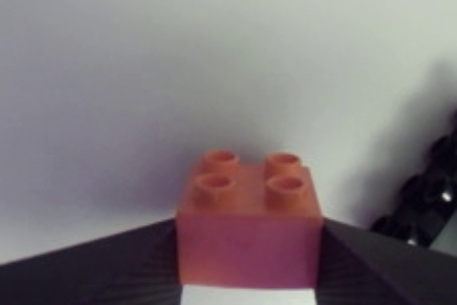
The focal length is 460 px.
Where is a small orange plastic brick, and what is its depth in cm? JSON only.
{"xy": [246, 218], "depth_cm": 10.0}
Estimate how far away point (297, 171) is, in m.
0.119
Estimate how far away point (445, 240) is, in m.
0.111
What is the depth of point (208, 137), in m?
0.133
